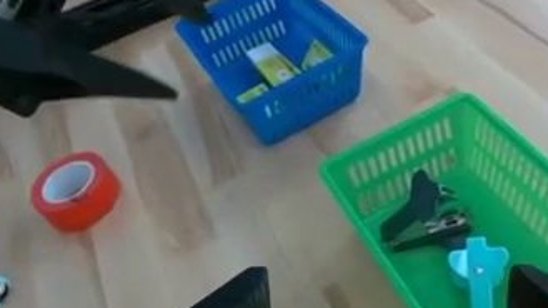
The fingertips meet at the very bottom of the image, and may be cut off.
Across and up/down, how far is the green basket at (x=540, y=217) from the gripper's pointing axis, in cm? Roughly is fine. Right by 10 cm, down by 7 cm
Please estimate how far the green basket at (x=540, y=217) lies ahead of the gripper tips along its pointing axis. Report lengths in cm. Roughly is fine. Approx. 21 cm
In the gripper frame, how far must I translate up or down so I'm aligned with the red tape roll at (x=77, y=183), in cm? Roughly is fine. Down by 8 cm
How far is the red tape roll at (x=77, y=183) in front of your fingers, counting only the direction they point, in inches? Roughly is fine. Approx. 12 in
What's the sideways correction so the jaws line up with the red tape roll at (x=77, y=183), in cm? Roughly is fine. Left by 23 cm
